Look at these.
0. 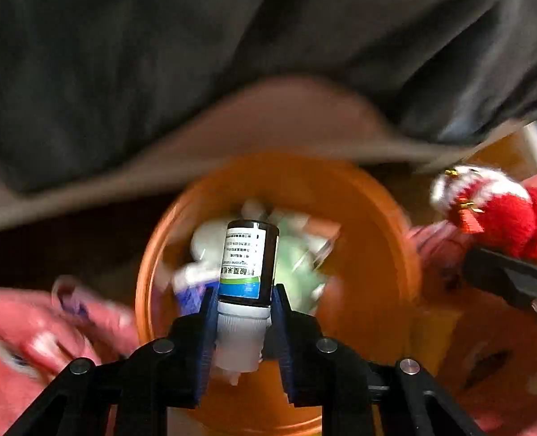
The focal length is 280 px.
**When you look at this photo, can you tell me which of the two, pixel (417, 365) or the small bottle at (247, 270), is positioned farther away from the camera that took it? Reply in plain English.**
Looks like the small bottle at (247, 270).

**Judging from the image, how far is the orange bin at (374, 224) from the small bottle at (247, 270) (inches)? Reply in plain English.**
Straight line: 7.2 inches.

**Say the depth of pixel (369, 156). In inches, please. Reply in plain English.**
16.0 inches from the camera.

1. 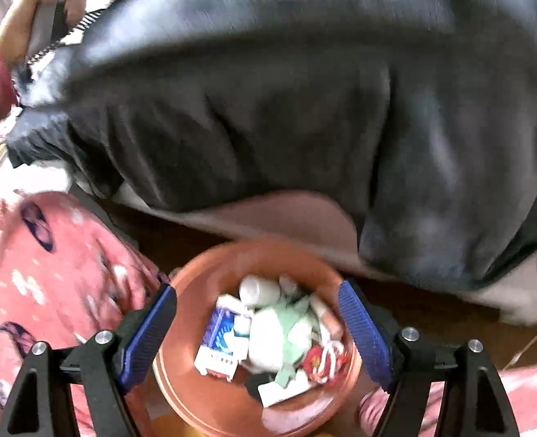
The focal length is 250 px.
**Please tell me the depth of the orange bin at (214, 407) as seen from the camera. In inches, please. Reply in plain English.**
About 9.3 inches.

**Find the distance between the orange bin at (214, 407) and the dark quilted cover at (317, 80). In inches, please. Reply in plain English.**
roughly 13.1 inches

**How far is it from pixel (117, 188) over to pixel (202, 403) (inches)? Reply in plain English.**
They're about 12.5 inches apart.

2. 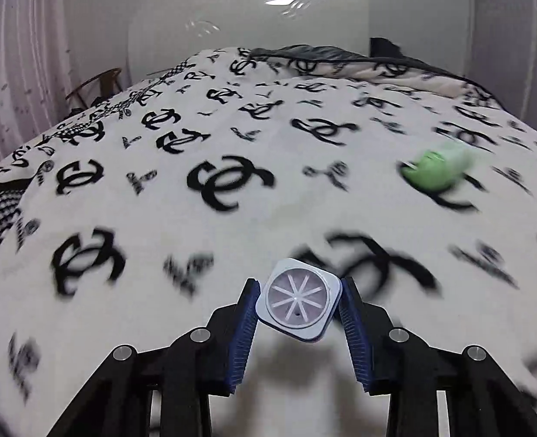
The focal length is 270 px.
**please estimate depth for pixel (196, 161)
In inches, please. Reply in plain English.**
Pixel (196, 161) sits about 13.9 inches away.

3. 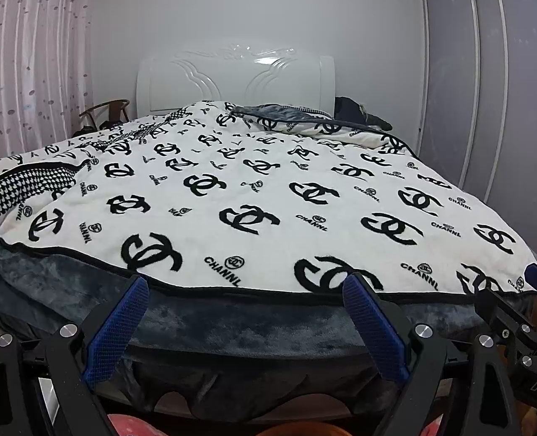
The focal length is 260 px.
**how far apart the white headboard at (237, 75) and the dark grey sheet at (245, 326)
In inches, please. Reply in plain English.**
They're about 84.6 inches apart.

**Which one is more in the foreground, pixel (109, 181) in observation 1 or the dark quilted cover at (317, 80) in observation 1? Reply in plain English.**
The nearer one is the dark quilted cover at (317, 80) in observation 1.

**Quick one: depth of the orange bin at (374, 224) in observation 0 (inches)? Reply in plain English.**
9.9 inches or so.

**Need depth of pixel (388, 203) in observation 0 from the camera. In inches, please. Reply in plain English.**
9.1 inches or so.

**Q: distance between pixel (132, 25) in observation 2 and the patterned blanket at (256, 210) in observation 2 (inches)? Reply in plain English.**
Best guess: 84.5 inches.

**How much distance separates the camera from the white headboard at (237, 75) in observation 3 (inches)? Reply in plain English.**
I'd say 76.6 inches.

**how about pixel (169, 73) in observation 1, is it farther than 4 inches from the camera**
yep

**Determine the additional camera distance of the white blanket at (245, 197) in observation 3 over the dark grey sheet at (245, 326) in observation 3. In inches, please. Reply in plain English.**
Looks like 10.4 inches.

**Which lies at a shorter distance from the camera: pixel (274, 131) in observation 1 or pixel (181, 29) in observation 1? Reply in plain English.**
Pixel (181, 29) in observation 1 is in front.

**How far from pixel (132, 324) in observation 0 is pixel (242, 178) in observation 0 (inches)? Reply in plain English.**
Around 8.7 inches.

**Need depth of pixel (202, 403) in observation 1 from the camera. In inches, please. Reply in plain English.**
The camera is 9.3 inches from pixel (202, 403) in observation 1.

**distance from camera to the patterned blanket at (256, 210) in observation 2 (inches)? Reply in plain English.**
The depth is 10.3 inches.

